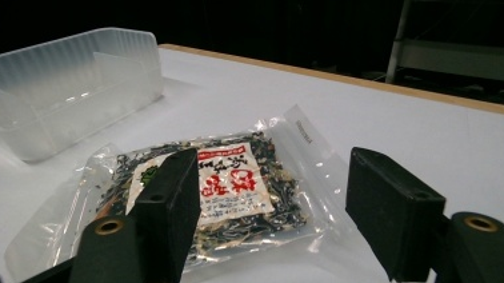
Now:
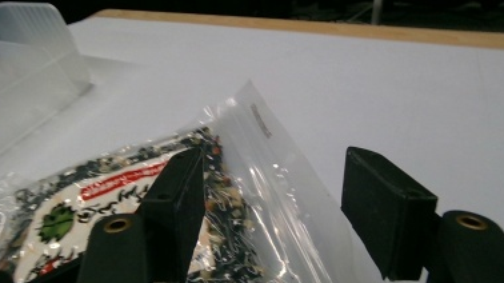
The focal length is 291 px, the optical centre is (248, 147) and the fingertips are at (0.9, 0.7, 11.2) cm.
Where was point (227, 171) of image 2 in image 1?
[279, 160]
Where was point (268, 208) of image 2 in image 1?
[310, 184]
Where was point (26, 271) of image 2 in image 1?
[133, 202]
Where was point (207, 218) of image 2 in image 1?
[267, 184]
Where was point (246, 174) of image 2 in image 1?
[293, 163]
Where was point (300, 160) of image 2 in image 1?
[335, 158]
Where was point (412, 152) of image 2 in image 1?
[415, 166]
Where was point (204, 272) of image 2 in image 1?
[266, 214]
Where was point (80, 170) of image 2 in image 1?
[166, 147]
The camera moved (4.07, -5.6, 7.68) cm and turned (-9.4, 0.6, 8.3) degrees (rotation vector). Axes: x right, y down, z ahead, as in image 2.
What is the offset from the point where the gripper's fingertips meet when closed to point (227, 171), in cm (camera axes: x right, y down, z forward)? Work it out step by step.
Same point in image 1: (279, 160)
Lens distortion: small
With the camera's turn undone = (279, 160) rotated by (9.4, -0.6, -8.3) degrees = (274, 108)
Shift in y = 108 - 171 = -63 px
Pixels from centre = 108 - 147 = -39 px
Depth = (focal length × move down - pixels from centre × move ahead) / shift = (291 × (-5.6) - (-39) × 7.68) / (-63) = (-1629.6 - (-299.52)) / (-63) = -1330.08 / (-63) = 21.1 cm
Right of the camera = (x - centre x) × depth / focal length = (227 - 248) × 21.1 / 291 = -1.5 cm
Down from the camera = (y - centre y) × depth / focal length = (171 - 147) × 21.1 / 291 = 1.7 cm
From the fingertips = (right, down, depth) - fingertips = (-1.5, 1.7, 21.1) - (0.9, 0.7, 11.2) = (-2.4, 1.0, 9.9) cm
Would the fingertips close on that exact spot? no
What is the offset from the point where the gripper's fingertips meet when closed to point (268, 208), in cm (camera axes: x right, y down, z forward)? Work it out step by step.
Same point in image 1: (310, 184)
Lens distortion: small
With the camera's turn undone = (310, 184) rotated by (9.4, -0.6, -8.3) degrees = (308, 127)
Shift in y = 127 - 208 = -81 px
Pixels from centre = 127 - 147 = -20 px
Depth = (focal length × move down - pixels from centre × move ahead) / shift = (291 × (-5.6) - (-20) × 7.68) / (-81) = (-1629.6 - (-153.6)) / (-81) = -1476 / (-81) = 18.2 cm
Right of the camera = (x - centre x) × depth / focal length = (268 - 248) × 18.2 / 291 = 1.3 cm
Down from the camera = (y - centre y) × depth / focal length = (208 - 147) × 18.2 / 291 = 3.8 cm
From the fingertips = (right, down, depth) - fingertips = (1.3, 3.8, 18.2) - (0.9, 0.7, 11.2) = (0.4, 3.1, 7.0) cm
Would the fingertips close on that exact spot? no
